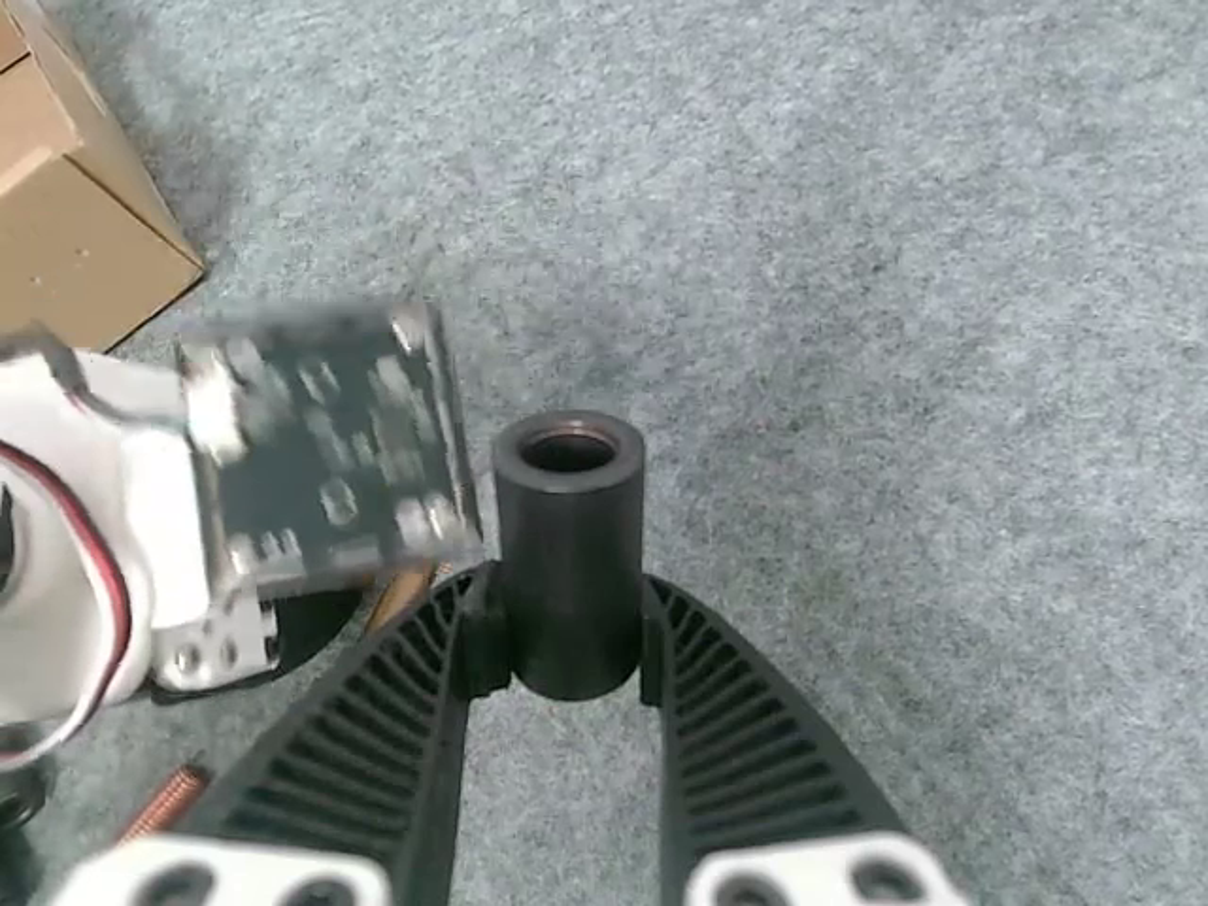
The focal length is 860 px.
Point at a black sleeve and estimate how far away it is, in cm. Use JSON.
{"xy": [569, 538], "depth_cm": 11.0}
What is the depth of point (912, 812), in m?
0.195
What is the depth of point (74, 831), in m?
0.239
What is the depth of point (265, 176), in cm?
32.0
